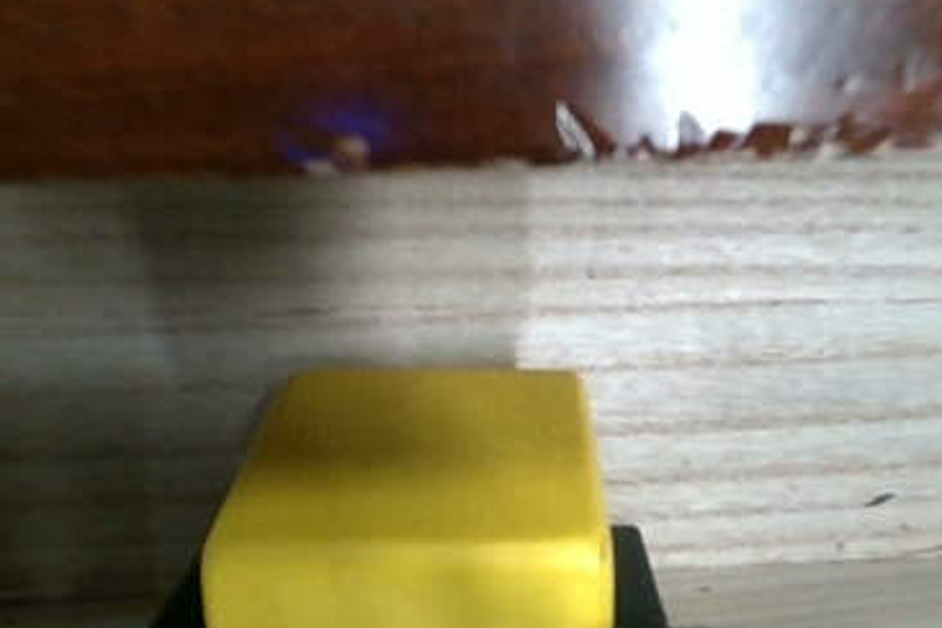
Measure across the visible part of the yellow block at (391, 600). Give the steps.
True span: about 4.9 cm
Opposite edges: (204, 600), (611, 600)
Span in the image = 611 - 204 = 407 px
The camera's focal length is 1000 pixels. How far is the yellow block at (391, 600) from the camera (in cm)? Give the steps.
Distance = focal length * true span / span in the image = 1000 * 4.9 / 407 = 12.0 cm
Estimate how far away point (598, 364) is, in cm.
18.2
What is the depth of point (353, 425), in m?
0.145
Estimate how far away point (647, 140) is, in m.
0.093
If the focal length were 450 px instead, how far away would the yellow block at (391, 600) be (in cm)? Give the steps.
Distance = focal length * true span / span in the image = 450 * 4.9 / 407 = 5.4 cm
